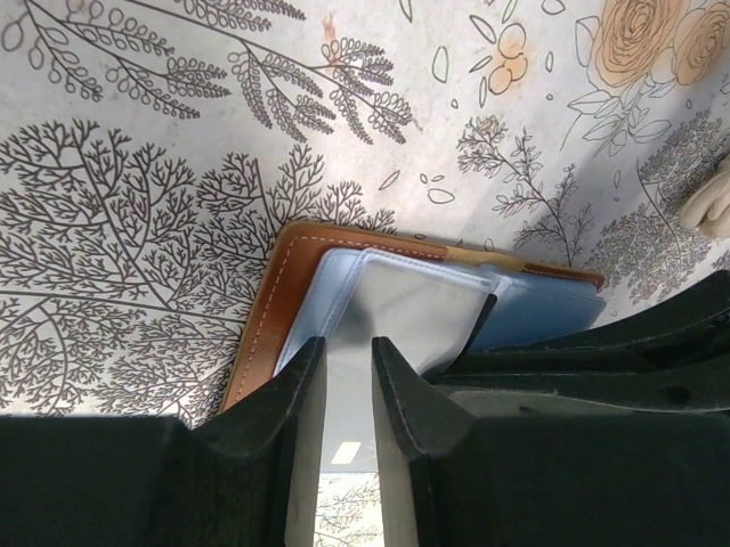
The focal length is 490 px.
1. I want the one farther from the camera, the spot at [582, 398] or the spot at [331, 192]. Format: JSON
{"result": "spot at [582, 398]"}
2. What is the depth value of the spot at [129, 304]? (Unit: centimeters) Format: JSON
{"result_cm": 12}
3. Which object lies further away from the lens, the spot at [99, 197] or the spot at [475, 226]? Format: JSON
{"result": "spot at [475, 226]"}
4. Camera-to-spot at [581, 179] range? (Unit: centimeters) Format: JSON
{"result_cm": 18}
5. Can you estimate how far the spot at [129, 304] is from the spot at [331, 192]? (Unit: centimeters) Format: JSON
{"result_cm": 6}
